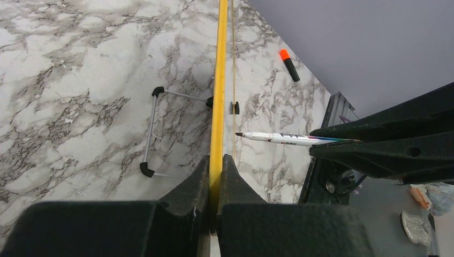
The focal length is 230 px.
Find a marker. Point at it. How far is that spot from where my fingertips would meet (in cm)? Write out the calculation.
Where the fingertips would meet: pixel (217, 160), depth ≈ 14.9 cm
Marker: pixel (284, 54), depth ≈ 69.8 cm
Ahead = object depth − fingertip depth = 69.8 − 14.9 = 54.9 cm
Right of the fingertips ≈ 17.4 cm
Down from the fingertips ≈ -24.9 cm
Distance = √(ahead² + right² + down²) = √(54.9² + 17.4² + (-24.9)²) = 62.7 cm
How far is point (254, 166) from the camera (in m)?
0.46
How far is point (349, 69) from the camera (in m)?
0.75
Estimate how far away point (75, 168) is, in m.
0.29
